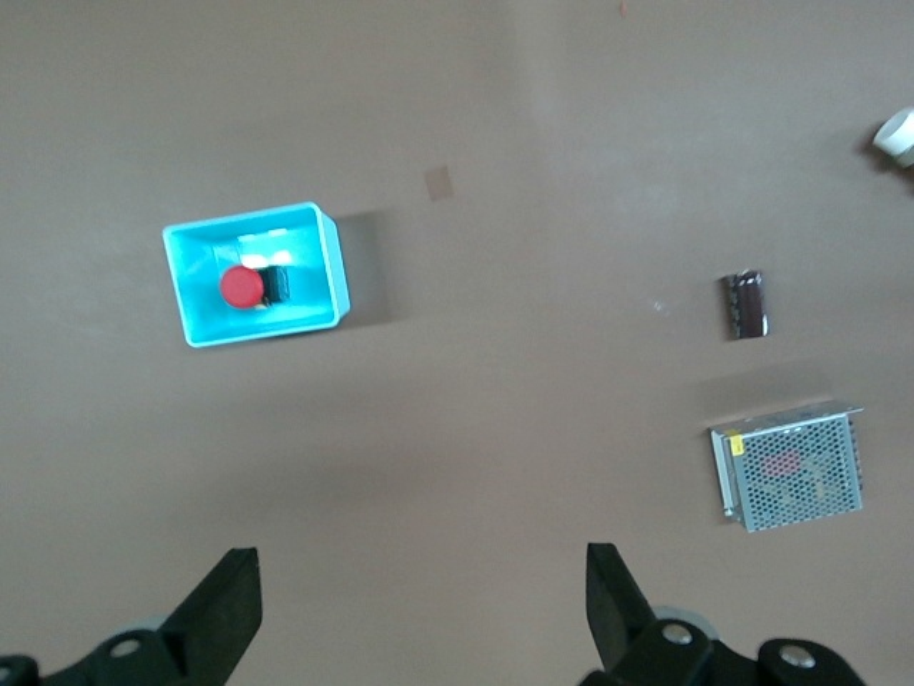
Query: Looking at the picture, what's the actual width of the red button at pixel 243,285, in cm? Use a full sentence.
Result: The real width of the red button at pixel 243,285 is roughly 3.7 centimetres.
